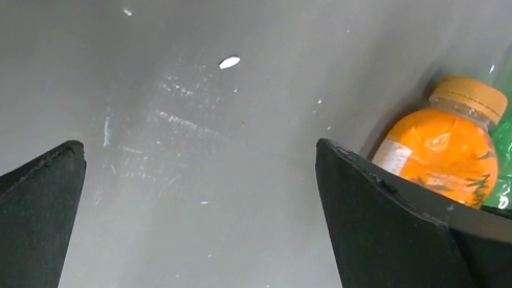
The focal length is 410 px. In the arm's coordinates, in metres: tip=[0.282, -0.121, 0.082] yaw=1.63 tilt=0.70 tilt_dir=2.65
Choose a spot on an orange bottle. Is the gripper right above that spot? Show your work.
Orange bottle: at (438, 148)
Where the gripper would land: (146, 100)
Gap right in the image: about 0.169 m
Gap up in the image: about -0.039 m
Image right, in the arm's axes = (cos(yaw), sin(yaw)) = (cos(1.63), sin(1.63)) = (-0.059, 0.998)
Image up, in the arm's axes = (-sin(yaw), cos(yaw)) = (-0.998, -0.059)
Move = gap right * image right + gap up * image up = 0.169 * (-0.059, 0.998) + (-0.039) * (-0.998, -0.059) = (0.029, 0.171) m
Target = tip + move = (0.282, -0.121) + (0.029, 0.171) = (0.311, 0.050) m
Length of the move = sqrt(0.029^2 + 0.171^2) = 0.173 m
Lined up (within 0.02 m)? 0.173 >= 0.02, so no
